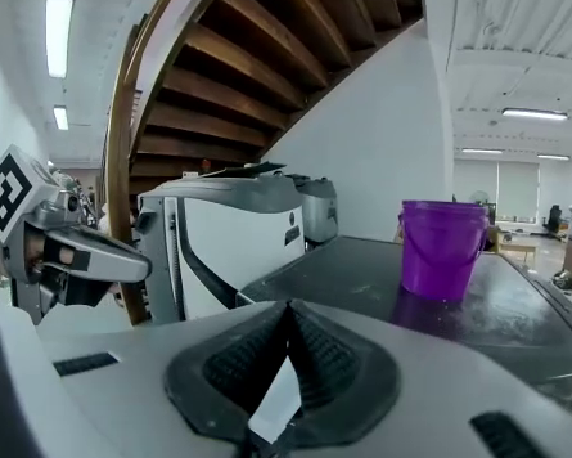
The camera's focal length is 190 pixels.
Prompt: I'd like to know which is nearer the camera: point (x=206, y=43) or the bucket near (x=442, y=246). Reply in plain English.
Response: Looking at point (x=206, y=43) and the bucket near (x=442, y=246), the camera sits closer to the bucket near (x=442, y=246).

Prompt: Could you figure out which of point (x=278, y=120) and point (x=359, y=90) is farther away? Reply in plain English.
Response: Looking at point (x=278, y=120) and point (x=359, y=90), the one further back is point (x=278, y=120).

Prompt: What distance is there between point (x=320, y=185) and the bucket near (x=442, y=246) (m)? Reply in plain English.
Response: The distance from point (x=320, y=185) to the bucket near (x=442, y=246) is 1.07 meters.

